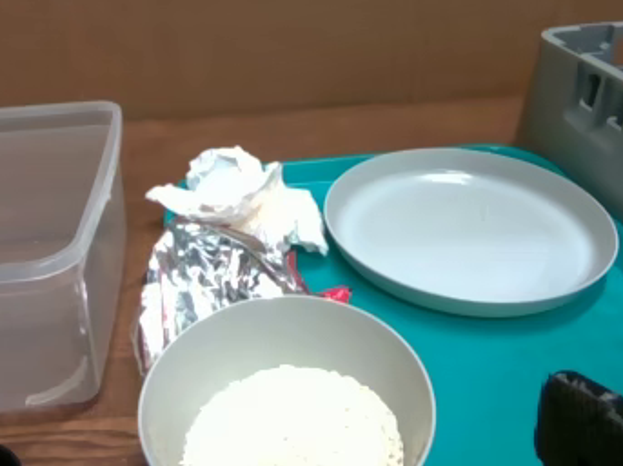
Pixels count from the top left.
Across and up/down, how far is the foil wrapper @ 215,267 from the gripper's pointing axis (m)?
left by 0.025 m / down by 0.112 m
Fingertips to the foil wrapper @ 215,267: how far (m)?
0.232 m
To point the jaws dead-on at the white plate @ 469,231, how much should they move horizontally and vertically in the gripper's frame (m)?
right by 0.147 m / down by 0.139 m
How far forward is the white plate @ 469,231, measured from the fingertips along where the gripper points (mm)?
288 mm
